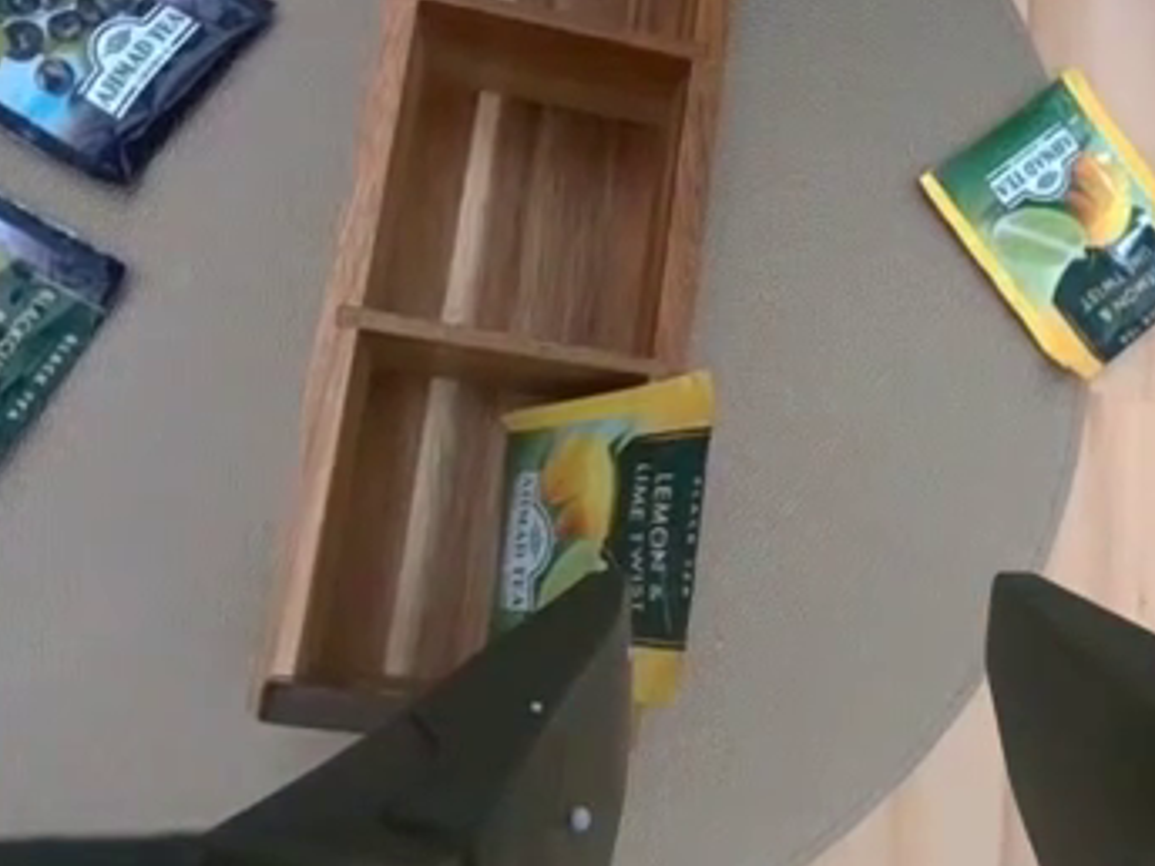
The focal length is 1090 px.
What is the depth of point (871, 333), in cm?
30.8
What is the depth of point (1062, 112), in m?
0.328
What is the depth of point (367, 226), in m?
0.232
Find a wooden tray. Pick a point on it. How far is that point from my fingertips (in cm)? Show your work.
Where the fingertips would meet: at (830, 615), depth ≈ 10.9 cm
Wooden tray: at (512, 260), depth ≈ 28.1 cm
Forward = object depth − fingertip depth = 28.1 − 10.9 = 17.2 cm
Right of the fingertips ≈ -6.5 cm
Down from the fingertips ≈ -6.2 cm
Straight-line distance = √(forward² + right² + down²) = √(17.2² + (-6.5)² + (-6.2)²) = 19.4 cm
